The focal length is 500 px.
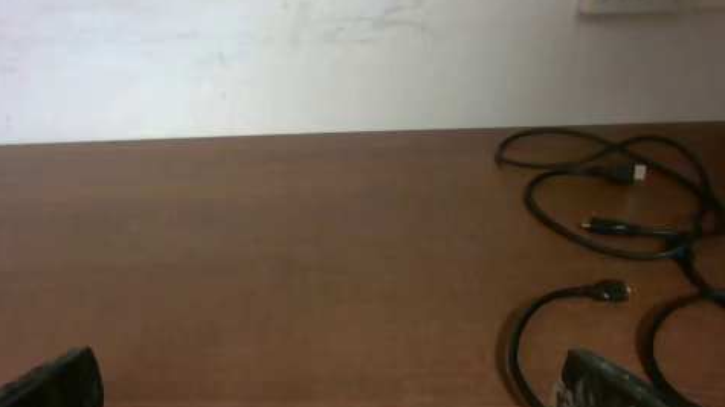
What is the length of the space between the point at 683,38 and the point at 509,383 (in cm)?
53.1

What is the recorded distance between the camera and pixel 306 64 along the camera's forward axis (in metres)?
0.579

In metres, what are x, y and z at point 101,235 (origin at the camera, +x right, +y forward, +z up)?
(-0.231, 0.423, -0.028)

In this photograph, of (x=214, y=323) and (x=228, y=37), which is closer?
(x=214, y=323)

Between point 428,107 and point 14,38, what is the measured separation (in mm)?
488

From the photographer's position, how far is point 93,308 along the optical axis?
0.346 m

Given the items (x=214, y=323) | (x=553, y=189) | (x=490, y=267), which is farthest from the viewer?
(x=553, y=189)

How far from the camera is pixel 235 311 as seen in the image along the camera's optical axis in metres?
0.348

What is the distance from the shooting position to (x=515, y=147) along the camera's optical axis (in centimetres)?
59.7

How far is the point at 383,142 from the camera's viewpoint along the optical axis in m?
0.606

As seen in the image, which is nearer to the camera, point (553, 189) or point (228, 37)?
point (553, 189)

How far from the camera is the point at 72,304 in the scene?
34.9cm

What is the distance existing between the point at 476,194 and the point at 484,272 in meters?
0.124

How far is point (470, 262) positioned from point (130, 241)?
28.8 centimetres

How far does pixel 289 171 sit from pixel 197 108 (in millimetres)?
158

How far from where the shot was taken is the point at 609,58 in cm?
61.8

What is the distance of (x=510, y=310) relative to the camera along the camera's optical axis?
0.358 meters

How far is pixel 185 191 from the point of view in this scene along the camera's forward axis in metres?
0.493

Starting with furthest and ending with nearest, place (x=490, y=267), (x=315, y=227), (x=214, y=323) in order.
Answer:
(x=315, y=227), (x=490, y=267), (x=214, y=323)

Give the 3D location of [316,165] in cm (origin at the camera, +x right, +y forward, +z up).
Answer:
(-5.1, 54.9, 4.3)

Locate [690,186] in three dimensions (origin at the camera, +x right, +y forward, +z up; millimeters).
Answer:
(331, 519, 17)

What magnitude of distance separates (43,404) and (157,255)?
35.0 centimetres

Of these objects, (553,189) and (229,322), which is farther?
(553,189)
